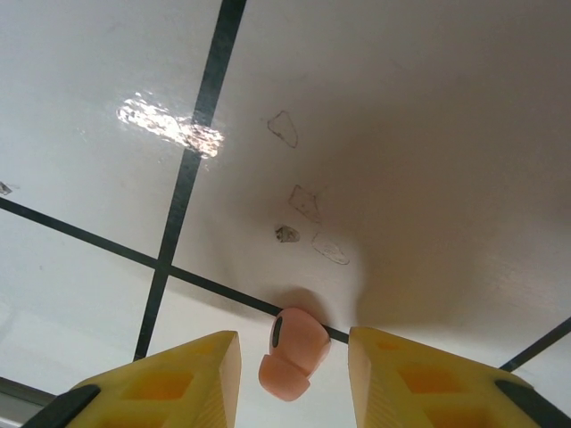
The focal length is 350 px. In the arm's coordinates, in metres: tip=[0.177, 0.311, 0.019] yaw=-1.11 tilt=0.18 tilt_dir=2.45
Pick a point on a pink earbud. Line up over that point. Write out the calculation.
Pink earbud: pixel (300, 343)
Going straight down, the gripper lands at: (293, 347)
Error right in the image ~ 0.003 m
Error up in the image ~ 0.003 m
Image right, in the arm's axes = (cos(yaw), sin(yaw)) = (cos(-1.11), sin(-1.11)) = (0.445, -0.896)
Image up, in the arm's axes = (-sin(yaw), cos(yaw)) = (0.896, 0.445)
Move = error right * image right + error up * image up = 0.003 * (0.445, -0.896) + 0.003 * (0.896, 0.445) = (0.004, -0.001) m
Goal = tip + move = (0.177, 0.311) + (0.004, -0.001) = (0.181, 0.310) m
Distance to move = sqrt(0.004**2 + (-0.001)**2) = 0.004 m
Lined up already (within 0.02 m)? 0.004 < 0.02, so yes
